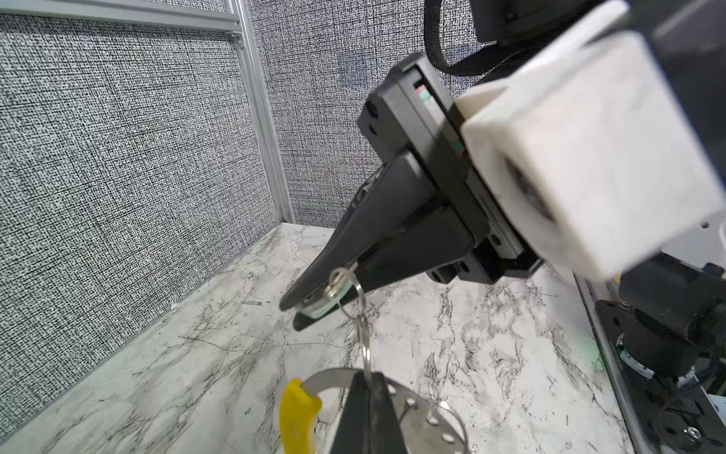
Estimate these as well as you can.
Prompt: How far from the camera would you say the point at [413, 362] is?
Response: around 40.6 cm

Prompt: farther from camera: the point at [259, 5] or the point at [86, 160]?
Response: the point at [259, 5]

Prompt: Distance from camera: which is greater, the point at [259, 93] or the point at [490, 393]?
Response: the point at [259, 93]

